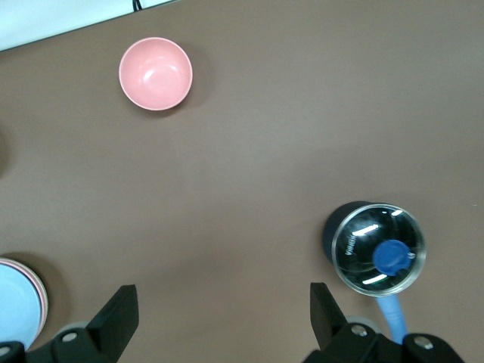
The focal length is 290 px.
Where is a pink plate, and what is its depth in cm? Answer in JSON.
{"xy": [155, 67], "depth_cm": 59.3}
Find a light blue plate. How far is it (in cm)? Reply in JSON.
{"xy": [20, 308], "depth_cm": 57.6}
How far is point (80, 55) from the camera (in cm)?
59.4
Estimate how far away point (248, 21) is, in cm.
59.8
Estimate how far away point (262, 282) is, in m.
0.624
